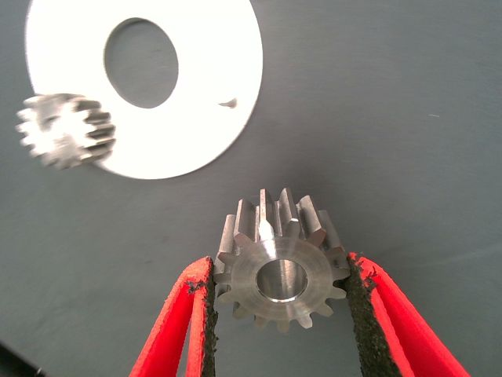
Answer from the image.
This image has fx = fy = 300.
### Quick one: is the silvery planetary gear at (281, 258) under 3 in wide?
Yes.

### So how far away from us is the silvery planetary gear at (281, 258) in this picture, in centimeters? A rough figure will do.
9 cm.

